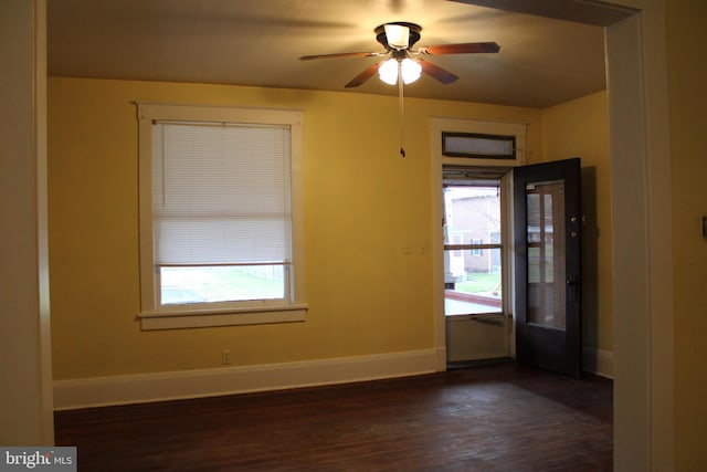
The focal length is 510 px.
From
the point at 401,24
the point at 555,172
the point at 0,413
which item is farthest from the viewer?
the point at 555,172

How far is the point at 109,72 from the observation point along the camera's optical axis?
3.90 metres

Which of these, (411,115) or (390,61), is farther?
(411,115)

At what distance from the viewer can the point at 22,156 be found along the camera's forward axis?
116 centimetres

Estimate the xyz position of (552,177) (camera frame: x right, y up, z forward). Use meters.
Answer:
(1.90, 0.56, 4.82)

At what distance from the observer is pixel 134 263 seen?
412cm

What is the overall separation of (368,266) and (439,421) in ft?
5.19

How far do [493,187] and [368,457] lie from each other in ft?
10.9

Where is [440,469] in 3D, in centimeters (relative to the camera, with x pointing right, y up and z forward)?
(50, -133, 289)

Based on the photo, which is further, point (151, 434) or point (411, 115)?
point (411, 115)

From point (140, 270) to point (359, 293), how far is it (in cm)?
189

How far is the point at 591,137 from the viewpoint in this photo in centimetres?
477

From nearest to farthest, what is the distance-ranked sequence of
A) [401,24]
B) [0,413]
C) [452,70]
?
[0,413] → [401,24] → [452,70]

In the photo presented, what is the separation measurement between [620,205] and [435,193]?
2923mm

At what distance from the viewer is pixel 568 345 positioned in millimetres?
4684

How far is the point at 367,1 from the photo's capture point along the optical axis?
2777 millimetres

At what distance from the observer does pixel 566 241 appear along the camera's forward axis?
15.5ft

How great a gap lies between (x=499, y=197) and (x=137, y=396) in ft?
13.1

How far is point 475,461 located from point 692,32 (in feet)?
7.98

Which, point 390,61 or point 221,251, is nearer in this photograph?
point 390,61

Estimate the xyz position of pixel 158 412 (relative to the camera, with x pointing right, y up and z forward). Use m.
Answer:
(-1.49, -1.35, 3.87)

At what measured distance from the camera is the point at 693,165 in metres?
2.02

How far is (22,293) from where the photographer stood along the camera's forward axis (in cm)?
117
